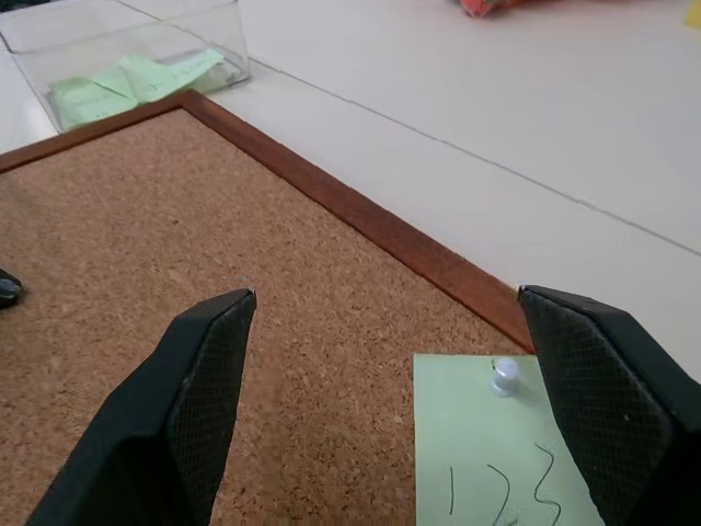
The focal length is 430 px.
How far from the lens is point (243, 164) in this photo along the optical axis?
22.4cm

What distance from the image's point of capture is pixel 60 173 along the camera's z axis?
227 mm

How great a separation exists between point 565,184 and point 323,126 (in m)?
0.15

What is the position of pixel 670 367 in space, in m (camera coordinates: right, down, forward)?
(0.049, 0.016, 0.064)

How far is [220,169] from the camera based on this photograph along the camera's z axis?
222 millimetres

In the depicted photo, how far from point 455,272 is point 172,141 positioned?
17.9 centimetres

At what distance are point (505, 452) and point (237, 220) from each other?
0.449ft

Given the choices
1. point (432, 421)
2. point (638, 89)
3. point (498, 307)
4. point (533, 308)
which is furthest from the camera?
point (638, 89)

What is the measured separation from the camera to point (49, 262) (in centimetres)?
17.7

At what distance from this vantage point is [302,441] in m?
0.12

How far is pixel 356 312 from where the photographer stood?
0.495 ft

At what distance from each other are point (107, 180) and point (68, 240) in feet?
0.15

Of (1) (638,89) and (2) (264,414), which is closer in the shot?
(2) (264,414)

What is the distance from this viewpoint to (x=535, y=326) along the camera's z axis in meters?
0.10

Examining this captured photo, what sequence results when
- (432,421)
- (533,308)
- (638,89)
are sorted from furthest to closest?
(638,89)
(432,421)
(533,308)

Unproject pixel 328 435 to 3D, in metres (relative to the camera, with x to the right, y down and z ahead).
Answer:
(-0.005, 0.048, 0.120)

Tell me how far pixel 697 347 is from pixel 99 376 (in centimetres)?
20.3

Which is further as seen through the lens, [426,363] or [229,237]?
[229,237]

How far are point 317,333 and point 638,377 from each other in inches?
3.84

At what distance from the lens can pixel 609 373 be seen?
0.227 feet

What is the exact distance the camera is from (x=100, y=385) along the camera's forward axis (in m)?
0.13

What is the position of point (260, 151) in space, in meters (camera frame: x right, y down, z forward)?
(-0.045, -0.059, 0.228)

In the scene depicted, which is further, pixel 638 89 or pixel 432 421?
pixel 638 89
